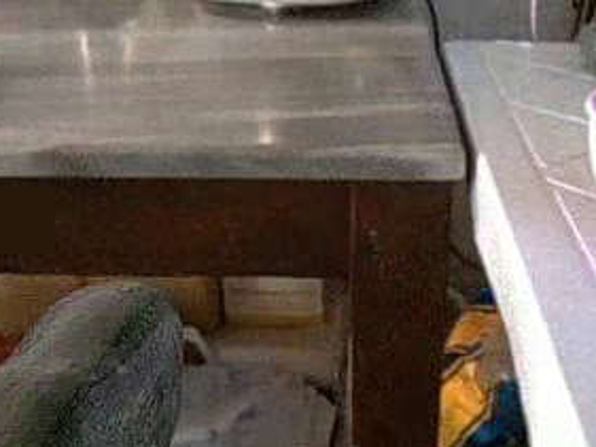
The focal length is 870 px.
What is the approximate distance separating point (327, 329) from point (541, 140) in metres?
0.636

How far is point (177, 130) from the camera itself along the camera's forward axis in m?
0.524

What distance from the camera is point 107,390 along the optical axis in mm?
79

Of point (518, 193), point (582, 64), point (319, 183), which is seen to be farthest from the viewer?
point (582, 64)

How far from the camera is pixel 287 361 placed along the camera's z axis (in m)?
1.053

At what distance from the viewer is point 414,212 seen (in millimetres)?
508

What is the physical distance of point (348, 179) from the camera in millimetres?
494

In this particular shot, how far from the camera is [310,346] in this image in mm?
1077

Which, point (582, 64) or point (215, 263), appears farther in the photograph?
point (582, 64)

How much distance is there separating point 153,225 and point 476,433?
0.499 meters

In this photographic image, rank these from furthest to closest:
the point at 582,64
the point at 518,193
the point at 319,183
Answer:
the point at 582,64 > the point at 319,183 > the point at 518,193

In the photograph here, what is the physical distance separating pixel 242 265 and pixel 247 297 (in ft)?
1.871

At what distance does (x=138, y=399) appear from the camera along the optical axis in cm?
8.7

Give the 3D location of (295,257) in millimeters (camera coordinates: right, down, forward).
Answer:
(0, 22, 541)

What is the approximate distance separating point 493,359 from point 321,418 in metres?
0.241

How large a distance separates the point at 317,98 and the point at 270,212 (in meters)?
0.105

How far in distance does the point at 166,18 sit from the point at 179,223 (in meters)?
0.366

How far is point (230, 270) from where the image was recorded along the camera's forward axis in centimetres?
55.1

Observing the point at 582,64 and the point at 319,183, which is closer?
the point at 319,183

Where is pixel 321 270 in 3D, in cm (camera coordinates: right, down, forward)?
(1.6, 3.0, 54.8)

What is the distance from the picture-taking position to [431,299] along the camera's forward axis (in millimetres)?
538

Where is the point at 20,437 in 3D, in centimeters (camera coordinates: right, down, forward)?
(-2.2, 1.7, 7.0)

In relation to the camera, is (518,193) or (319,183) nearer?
(518,193)
